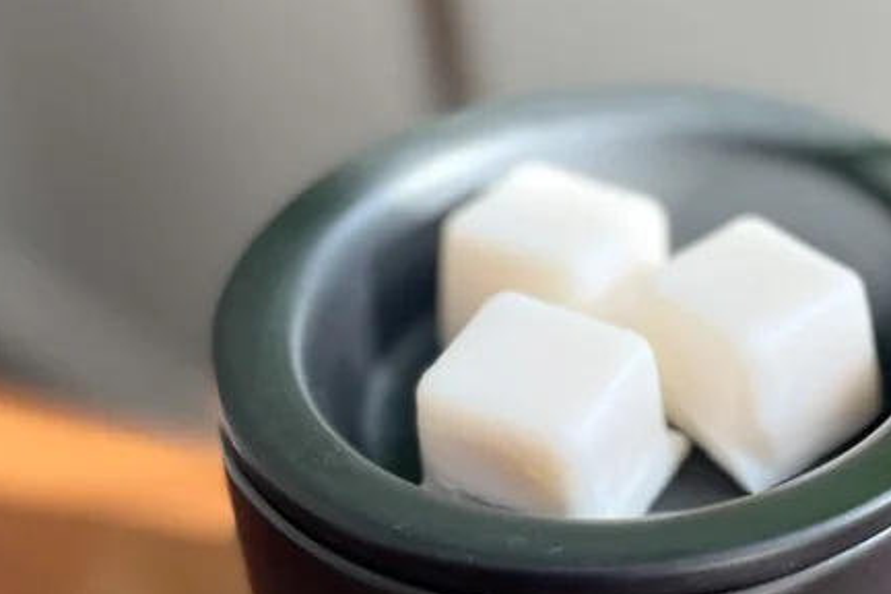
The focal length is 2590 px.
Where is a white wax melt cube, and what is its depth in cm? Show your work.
Location: (764, 351)
Opposite edges: (716, 232), (809, 465)
Size in pixels = √((809 - 716)² + (465 - 232)²) = 251 px
Actual size ≈ 3.2 cm
Distance from the camera = focal length × actual size / size in pixels = 2590 × 3.2 / 251 = 33.0 cm
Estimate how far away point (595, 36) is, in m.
0.44
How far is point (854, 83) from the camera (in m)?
0.42
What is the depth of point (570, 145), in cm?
36.4
